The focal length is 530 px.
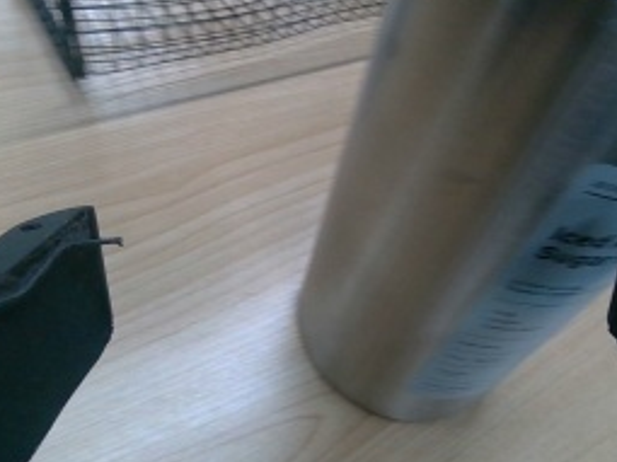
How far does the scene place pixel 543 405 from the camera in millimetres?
204

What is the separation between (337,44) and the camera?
334 millimetres

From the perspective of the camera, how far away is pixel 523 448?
0.19 metres

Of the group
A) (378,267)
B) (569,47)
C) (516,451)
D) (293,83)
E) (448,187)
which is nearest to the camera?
(569,47)

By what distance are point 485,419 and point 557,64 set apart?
15.2cm

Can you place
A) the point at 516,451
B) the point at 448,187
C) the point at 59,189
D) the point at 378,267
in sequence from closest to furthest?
the point at 448,187
the point at 378,267
the point at 516,451
the point at 59,189

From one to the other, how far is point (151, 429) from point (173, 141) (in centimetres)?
13.9

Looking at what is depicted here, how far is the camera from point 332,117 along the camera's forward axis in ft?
0.95

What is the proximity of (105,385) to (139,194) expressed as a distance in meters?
0.09

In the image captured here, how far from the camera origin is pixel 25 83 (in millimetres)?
272

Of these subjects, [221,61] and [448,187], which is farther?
[221,61]

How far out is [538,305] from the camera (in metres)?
0.13

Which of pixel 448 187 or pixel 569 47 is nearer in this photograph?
pixel 569 47

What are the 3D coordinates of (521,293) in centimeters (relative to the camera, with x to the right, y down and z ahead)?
(5.1, 1.5, 12.4)

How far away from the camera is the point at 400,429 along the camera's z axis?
0.19 m

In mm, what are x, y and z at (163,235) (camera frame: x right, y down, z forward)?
(-62, 2, 228)

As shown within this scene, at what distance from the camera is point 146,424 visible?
7.09 inches

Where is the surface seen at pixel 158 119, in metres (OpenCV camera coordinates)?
(-0.076, -0.056, 0.269)

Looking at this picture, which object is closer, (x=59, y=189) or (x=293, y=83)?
(x=59, y=189)

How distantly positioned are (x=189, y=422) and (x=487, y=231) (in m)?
0.12

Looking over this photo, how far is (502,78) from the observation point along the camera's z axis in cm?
9.3

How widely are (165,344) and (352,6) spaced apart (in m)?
0.27

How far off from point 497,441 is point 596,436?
4.2 centimetres
